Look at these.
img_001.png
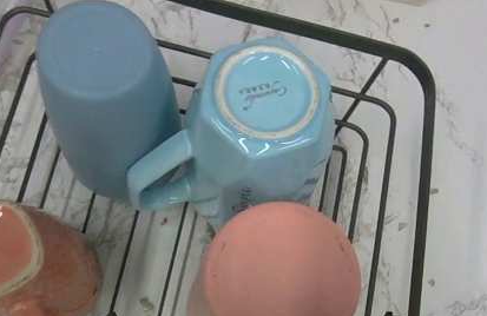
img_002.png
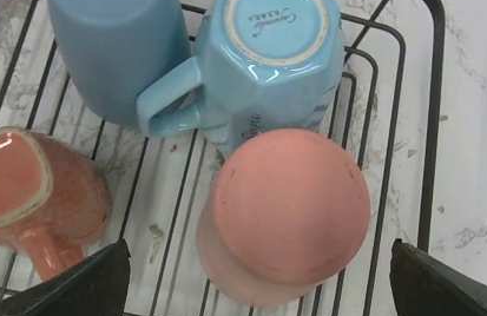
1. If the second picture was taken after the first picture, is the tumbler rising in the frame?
yes
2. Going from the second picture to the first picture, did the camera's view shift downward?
no
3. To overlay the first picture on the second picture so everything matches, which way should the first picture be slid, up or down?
up
